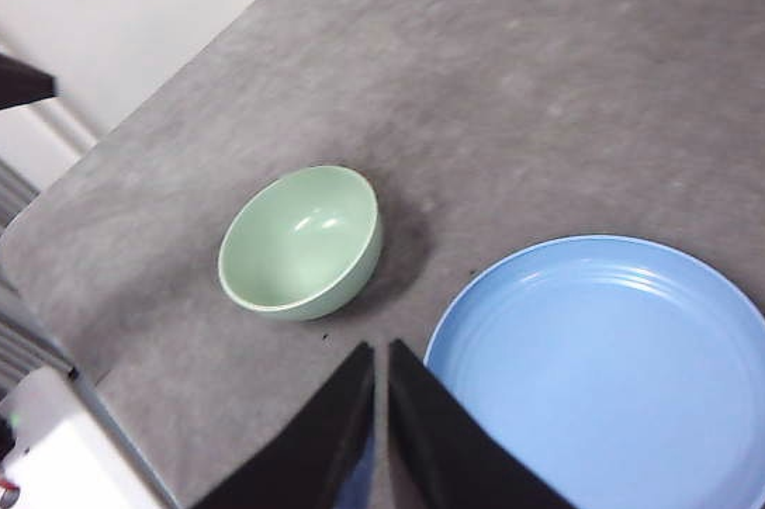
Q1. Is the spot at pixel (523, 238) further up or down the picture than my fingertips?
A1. The spot at pixel (523, 238) is further up in the picture.

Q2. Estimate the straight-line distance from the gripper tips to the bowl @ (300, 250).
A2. Measured at the fingertips, my distance to the bowl @ (300, 250) is 43.6 centimetres.

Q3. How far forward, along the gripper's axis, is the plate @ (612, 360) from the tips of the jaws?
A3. The gripper's remaining advance to be level with the plate @ (612, 360) is 22.2 centimetres.

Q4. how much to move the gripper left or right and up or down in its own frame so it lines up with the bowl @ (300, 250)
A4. Aligning the claw with the bowl @ (300, 250) in the gripper frame takes 6.8 centimetres left and 16.2 centimetres down.

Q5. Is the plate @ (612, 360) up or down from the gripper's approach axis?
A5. To aim directly at the plate @ (612, 360), the end effector must shift, in its own frame, down.

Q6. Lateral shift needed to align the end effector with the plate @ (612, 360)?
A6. Measured left/right from the fingertips, the plate @ (612, 360) sits 14.1 centimetres right.

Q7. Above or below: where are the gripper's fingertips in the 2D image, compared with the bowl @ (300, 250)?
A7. The gripper's fingertips appear below the bowl @ (300, 250) in the 2D image.

